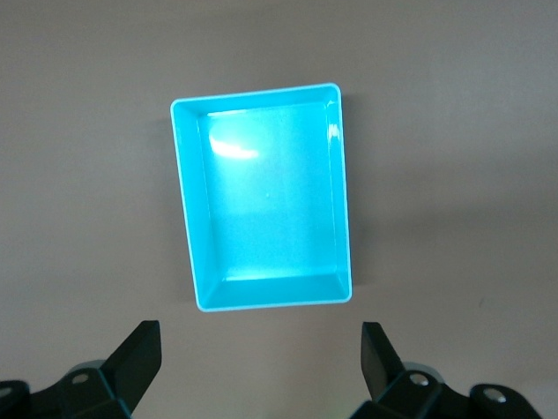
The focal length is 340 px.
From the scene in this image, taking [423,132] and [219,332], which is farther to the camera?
[219,332]

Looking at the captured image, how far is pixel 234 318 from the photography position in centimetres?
63.7

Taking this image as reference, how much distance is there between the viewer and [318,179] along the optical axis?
1.936 feet

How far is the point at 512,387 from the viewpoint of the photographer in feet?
2.096

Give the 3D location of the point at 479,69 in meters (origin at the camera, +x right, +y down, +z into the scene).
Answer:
(0.328, -0.228, 0.551)

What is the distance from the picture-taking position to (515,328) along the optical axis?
24.39 inches

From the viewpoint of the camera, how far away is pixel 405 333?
24.78 inches

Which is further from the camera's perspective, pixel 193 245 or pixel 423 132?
pixel 423 132

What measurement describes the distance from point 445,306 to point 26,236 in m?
0.780

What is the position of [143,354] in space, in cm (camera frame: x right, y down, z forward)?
(-5.4, 5.7, 13.4)

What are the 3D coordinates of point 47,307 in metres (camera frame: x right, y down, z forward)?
(-0.441, 0.186, 0.647)

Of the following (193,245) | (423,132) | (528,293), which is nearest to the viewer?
(193,245)

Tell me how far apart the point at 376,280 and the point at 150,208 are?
426mm

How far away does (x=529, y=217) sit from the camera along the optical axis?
586mm

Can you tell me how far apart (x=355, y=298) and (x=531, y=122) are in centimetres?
42.0

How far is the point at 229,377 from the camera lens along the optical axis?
0.657 metres

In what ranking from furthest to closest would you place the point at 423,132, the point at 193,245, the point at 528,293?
the point at 528,293 > the point at 423,132 > the point at 193,245

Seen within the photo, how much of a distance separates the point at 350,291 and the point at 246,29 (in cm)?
44.9

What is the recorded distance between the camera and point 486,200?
1.917ft

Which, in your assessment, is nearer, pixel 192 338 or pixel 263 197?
pixel 263 197

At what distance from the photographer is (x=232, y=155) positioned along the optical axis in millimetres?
589

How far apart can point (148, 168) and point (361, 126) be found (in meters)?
0.374

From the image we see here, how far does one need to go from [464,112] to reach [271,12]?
0.357m
